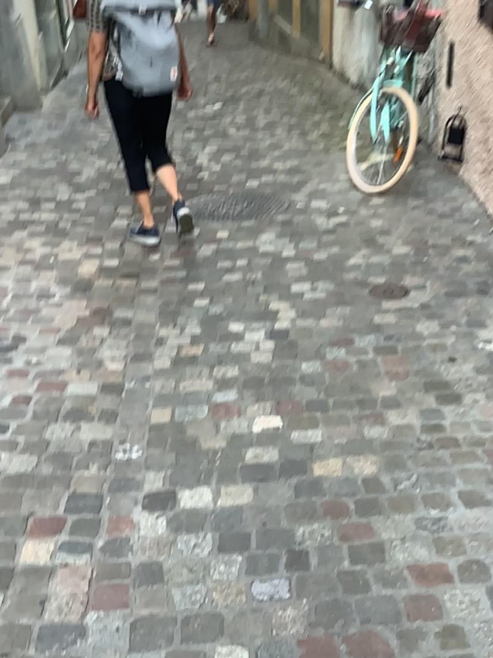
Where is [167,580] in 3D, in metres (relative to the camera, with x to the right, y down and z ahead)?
(-0.21, 0.66, 2.39)

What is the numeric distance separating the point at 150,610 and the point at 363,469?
0.87m

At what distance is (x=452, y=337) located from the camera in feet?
12.3

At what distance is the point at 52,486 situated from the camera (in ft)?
9.33

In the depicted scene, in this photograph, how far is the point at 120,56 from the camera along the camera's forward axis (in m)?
4.48

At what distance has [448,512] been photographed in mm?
2569

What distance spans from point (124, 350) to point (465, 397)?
4.73ft

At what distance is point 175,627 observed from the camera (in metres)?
2.21

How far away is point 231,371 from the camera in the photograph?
361 centimetres

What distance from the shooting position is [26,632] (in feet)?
7.22

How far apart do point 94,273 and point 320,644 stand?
304cm

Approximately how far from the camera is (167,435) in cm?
314

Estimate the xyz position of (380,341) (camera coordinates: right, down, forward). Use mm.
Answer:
(564, 54, 3784)

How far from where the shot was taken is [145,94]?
4640mm

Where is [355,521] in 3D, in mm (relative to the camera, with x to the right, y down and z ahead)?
(310, 548, 2575)
